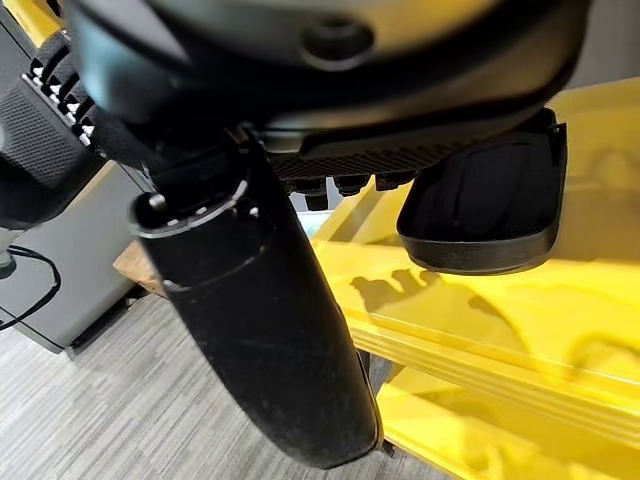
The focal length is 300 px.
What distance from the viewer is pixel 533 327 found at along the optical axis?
8.94 inches

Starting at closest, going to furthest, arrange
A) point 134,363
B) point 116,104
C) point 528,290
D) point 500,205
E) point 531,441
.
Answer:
point 116,104 → point 528,290 → point 500,205 → point 531,441 → point 134,363

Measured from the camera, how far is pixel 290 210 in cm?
6.7

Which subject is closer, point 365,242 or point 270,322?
point 270,322

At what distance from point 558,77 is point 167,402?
4.697ft

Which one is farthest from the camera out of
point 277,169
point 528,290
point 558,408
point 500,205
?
point 500,205

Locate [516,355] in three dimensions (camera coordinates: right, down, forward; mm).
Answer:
(141, 76, 216)

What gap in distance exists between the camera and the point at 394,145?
65 mm

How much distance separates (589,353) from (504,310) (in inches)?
2.30

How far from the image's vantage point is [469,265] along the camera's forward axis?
0.933 feet

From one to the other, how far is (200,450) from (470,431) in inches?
32.83

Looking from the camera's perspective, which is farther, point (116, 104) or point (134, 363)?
point (134, 363)

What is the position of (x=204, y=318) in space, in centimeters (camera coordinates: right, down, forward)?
(-2.4, 1.4, 6.3)

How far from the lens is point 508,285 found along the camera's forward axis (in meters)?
0.26

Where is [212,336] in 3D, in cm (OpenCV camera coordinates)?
(-2.3, 1.9, 6.5)

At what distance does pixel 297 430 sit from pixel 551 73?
0.306 ft

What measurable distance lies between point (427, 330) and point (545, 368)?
0.274 feet

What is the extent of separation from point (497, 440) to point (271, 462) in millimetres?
606

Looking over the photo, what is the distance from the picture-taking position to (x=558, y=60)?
4.8 cm

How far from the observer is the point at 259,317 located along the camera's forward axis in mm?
64

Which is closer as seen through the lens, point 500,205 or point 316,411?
point 316,411

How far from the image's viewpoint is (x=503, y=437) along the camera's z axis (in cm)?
52.8

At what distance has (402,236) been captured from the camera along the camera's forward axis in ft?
1.11
